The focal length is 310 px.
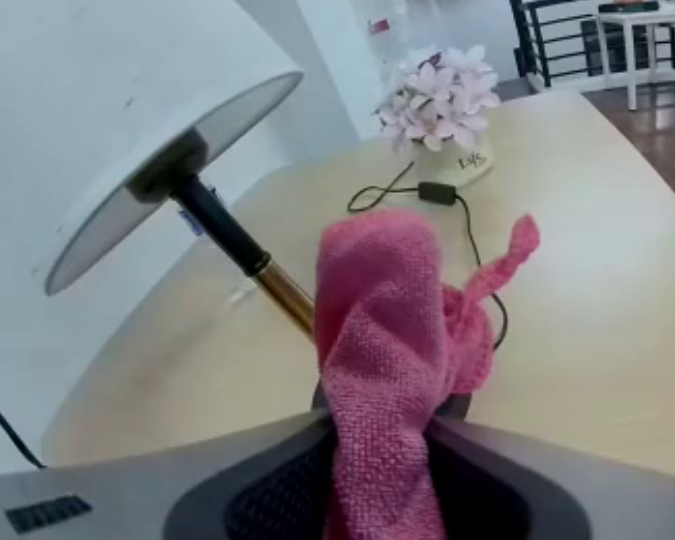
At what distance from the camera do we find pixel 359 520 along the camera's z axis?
0.076m

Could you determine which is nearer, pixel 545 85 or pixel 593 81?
pixel 593 81

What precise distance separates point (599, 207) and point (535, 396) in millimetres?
244

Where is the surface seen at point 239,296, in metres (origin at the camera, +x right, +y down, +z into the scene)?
(-0.159, 0.044, 0.502)

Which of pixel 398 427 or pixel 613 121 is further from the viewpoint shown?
pixel 613 121

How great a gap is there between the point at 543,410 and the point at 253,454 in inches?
7.87

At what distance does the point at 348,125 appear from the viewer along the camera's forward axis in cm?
118.6

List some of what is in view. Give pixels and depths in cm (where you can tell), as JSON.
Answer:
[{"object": "tilted shade", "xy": [75, 69]}, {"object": "pink cloth", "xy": [386, 421], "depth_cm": 8.1}]

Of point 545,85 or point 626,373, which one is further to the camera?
point 545,85

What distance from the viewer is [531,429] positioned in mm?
173

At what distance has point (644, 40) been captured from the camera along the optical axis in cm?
158.8

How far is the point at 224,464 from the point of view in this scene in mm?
68

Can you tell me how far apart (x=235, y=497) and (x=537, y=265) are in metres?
0.310

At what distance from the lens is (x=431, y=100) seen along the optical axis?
0.344 metres

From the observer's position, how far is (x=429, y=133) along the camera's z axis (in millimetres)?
367

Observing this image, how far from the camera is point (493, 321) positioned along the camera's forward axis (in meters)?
0.251

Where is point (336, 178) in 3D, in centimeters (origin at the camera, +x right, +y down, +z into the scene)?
(-0.5, -21.4, 71.4)

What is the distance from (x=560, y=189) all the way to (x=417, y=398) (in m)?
0.387
